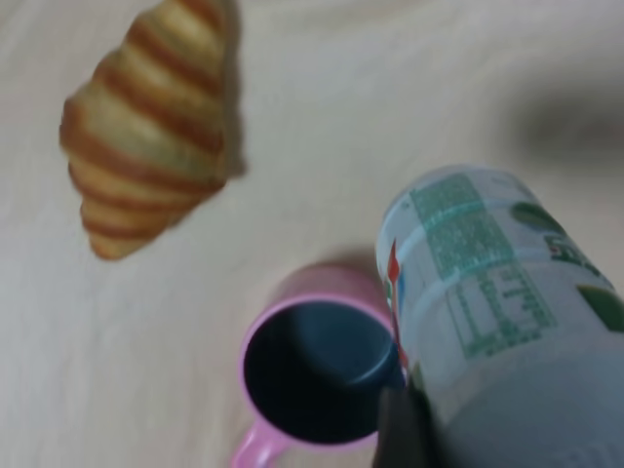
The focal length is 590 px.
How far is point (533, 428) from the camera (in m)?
0.091
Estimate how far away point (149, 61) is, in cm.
26.3
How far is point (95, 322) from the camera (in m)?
0.346
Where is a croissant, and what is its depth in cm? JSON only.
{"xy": [151, 127], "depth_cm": 26.4}
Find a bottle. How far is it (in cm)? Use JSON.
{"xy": [487, 312], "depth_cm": 11.2}
